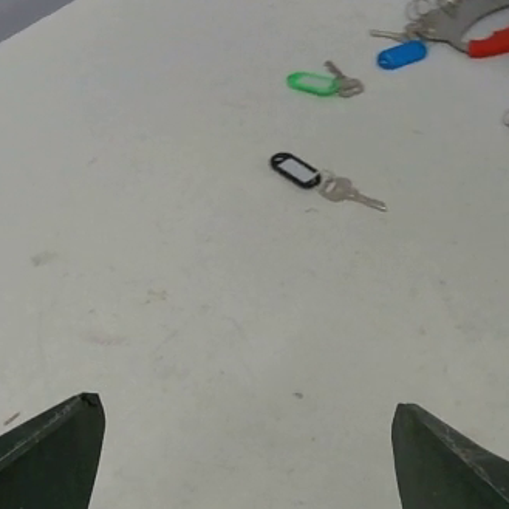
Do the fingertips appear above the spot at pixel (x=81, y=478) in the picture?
Yes.
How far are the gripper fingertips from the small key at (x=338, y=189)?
355 millimeters, roughly.
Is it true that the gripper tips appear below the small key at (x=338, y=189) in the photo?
Yes.
